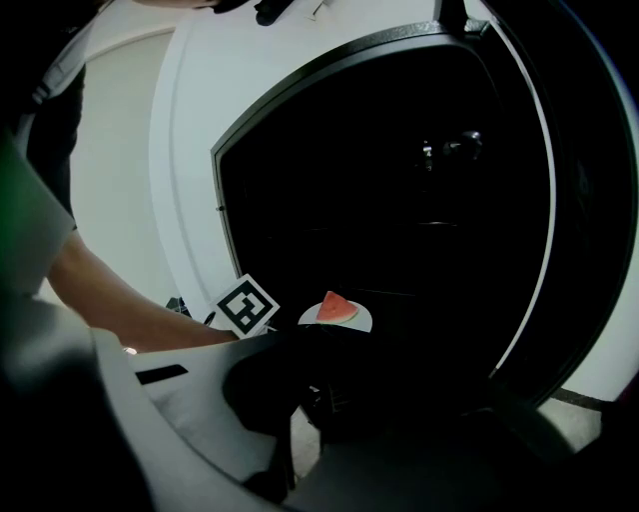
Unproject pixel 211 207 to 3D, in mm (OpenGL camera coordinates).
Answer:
(-444, 190, -524)

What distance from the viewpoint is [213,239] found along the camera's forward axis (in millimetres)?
547

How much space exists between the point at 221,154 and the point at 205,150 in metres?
0.519

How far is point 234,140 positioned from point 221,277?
0.583 meters

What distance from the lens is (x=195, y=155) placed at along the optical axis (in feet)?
1.473

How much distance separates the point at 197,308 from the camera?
1.729ft

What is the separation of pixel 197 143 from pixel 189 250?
1.490ft

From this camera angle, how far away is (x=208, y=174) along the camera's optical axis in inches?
19.43

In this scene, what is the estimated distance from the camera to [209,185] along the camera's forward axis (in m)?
0.505

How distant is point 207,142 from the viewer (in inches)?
18.12

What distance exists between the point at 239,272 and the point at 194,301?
1.665 feet

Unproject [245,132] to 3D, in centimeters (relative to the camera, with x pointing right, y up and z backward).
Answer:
(-9.1, 14.9, -14.4)

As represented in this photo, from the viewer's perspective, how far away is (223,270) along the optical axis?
582 mm

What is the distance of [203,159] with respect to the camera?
18.49 inches
